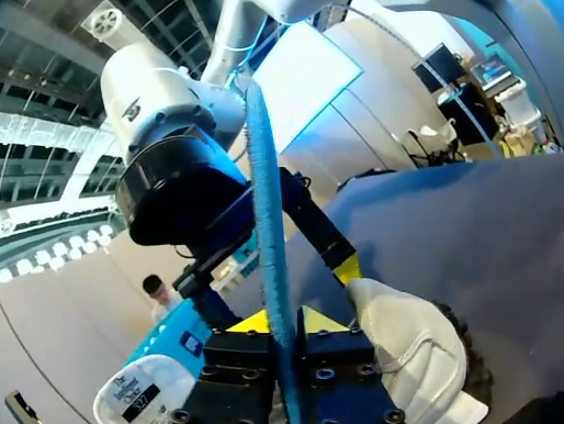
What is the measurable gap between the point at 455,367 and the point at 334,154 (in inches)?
83.41

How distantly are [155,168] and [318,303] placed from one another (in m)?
0.33

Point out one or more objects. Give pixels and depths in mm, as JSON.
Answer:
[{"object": "insole", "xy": [267, 214], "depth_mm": 81}]

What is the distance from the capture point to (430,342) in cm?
7.4

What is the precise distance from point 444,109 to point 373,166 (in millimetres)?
1016

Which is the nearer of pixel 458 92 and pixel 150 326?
pixel 458 92

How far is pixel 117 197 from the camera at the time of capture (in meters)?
0.10

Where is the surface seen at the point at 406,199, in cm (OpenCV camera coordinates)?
(24.5, -2.6, 41.2)

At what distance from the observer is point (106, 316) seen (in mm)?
1482

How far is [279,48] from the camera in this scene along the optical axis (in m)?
1.49

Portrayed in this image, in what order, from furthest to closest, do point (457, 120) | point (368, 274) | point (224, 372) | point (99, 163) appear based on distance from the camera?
point (99, 163) → point (457, 120) → point (368, 274) → point (224, 372)

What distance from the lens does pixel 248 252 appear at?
6.408ft

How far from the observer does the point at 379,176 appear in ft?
2.26

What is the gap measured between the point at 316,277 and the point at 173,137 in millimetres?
403

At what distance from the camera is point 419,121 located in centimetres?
191.9

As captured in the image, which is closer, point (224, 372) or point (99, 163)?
point (224, 372)

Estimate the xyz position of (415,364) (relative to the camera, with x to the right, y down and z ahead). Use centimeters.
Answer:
(5.6, 6.4, 7.1)

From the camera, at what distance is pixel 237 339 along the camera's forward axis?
0.255ft
